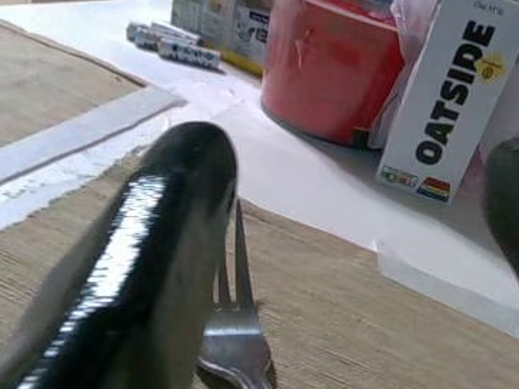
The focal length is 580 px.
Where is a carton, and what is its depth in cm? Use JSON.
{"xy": [479, 26], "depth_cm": 28.9}
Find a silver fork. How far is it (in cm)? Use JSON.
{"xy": [235, 352], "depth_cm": 16.6}
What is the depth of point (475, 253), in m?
0.278
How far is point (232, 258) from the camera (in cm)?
21.1
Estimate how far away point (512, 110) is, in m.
0.304
